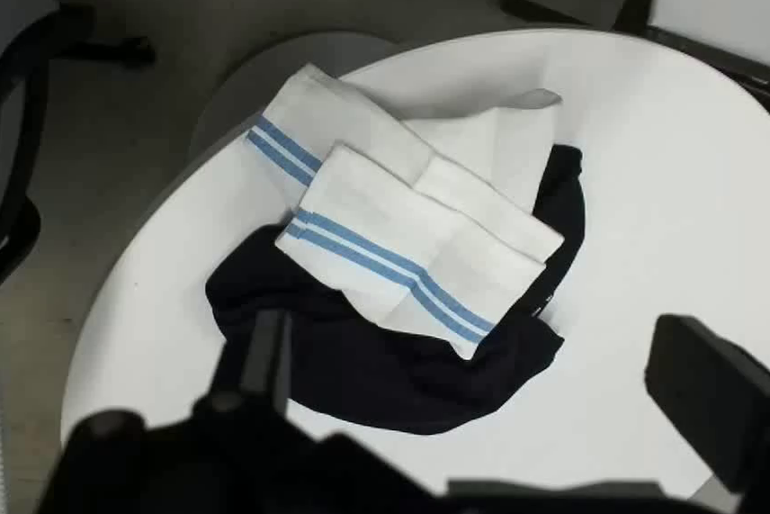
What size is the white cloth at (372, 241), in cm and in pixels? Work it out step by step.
True size ≈ 19.9 cm
Opposite edges: (301, 199), (500, 317)
Apparent size = √((500 - 301)² + (317 - 199)²) = 231 px
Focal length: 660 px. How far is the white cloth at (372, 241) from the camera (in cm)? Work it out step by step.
Distance from the camera = focal length · true size / apparent size = 660 · 19.9 / 231 = 56.9 cm
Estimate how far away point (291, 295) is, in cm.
60.6
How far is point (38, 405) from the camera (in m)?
1.62
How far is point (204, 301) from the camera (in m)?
0.61
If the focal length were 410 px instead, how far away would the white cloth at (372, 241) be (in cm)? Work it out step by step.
Distance from the camera = focal length · true size / apparent size = 410 · 19.9 / 231 = 35.3 cm
